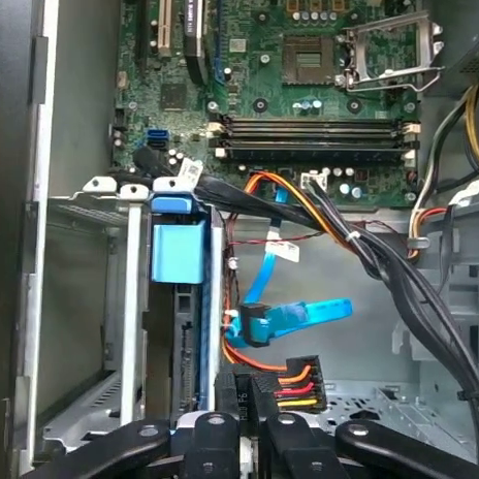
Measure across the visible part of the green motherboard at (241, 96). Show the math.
Actual size ≈ 24.1 cm
Opposite edges: (117, 96), (415, 96)
Size in pixels = 415 - 117 = 298 px
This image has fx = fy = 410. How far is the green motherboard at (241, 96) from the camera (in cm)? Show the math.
Distance = focal length × actual size / size in pixels = 410 × 24.1 / 298 = 33.2 cm
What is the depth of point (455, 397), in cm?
26.7
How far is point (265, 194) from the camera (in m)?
0.302
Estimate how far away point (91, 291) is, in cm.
30.6
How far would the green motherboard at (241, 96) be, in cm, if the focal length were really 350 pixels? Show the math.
Distance = focal length × actual size / size in pixels = 350 × 24.1 / 298 = 28.3 cm
